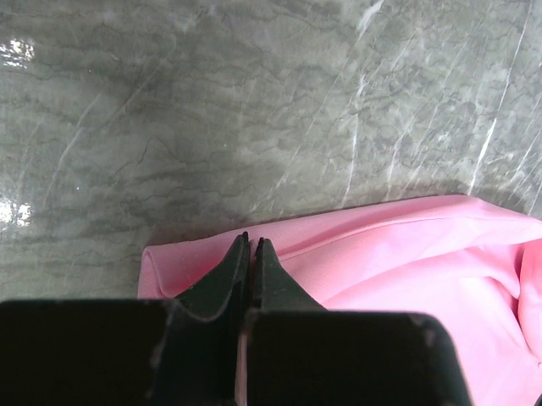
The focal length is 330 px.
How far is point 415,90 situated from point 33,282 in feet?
0.71

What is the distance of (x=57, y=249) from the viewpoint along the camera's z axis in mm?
134

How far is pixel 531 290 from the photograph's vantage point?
12.71 inches

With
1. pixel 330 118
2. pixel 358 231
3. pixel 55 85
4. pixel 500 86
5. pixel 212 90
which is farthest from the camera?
pixel 500 86

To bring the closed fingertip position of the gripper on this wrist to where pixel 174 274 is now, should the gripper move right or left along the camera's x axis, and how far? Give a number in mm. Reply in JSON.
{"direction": "left", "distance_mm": 39}

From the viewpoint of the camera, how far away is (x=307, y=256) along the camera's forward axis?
0.620ft

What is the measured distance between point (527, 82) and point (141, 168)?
0.27 metres

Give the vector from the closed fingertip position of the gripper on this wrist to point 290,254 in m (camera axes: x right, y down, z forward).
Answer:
(0.017, 0.009, 0.034)

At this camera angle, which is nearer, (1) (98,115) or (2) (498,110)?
(1) (98,115)

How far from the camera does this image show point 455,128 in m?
0.22

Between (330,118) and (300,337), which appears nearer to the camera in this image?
(300,337)

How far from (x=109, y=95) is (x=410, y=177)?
0.588ft

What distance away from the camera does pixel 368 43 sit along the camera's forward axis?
0.550 feet

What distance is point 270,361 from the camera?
0.097 feet

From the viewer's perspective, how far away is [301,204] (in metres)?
0.18

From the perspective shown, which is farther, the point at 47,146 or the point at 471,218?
the point at 471,218

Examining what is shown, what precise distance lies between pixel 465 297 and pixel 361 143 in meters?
0.20

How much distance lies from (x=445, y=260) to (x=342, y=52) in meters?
0.18

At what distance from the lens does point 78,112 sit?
0.12m

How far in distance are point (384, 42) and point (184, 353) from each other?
7.10 inches

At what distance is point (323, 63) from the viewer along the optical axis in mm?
160

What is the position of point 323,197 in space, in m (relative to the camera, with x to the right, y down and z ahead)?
(0.030, -0.004, 0.188)

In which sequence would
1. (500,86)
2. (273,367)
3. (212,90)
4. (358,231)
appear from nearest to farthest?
(273,367), (212,90), (358,231), (500,86)

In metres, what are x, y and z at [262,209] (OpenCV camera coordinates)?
(-0.004, 0.002, 0.173)

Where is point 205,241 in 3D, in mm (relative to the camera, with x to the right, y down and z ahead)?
(-32, 18, 162)

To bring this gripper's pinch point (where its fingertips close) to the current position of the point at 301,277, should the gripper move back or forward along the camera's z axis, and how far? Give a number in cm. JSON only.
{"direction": "forward", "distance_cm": 3.8}

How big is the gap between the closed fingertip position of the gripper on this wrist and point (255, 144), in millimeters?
48
